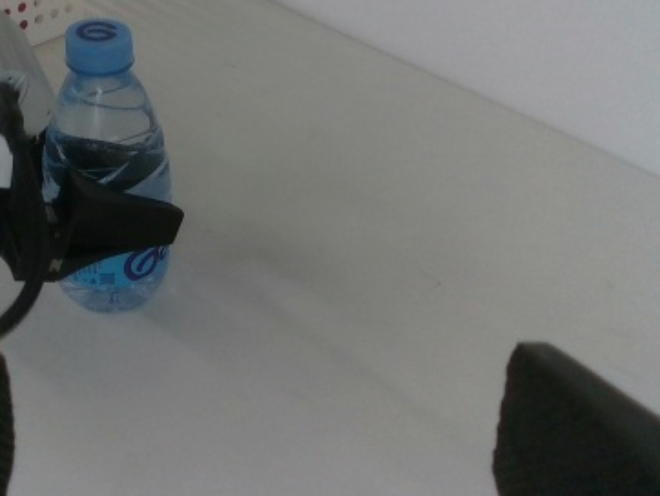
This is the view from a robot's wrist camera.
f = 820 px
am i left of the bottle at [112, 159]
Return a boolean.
False
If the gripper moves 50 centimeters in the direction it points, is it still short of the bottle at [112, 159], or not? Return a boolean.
False
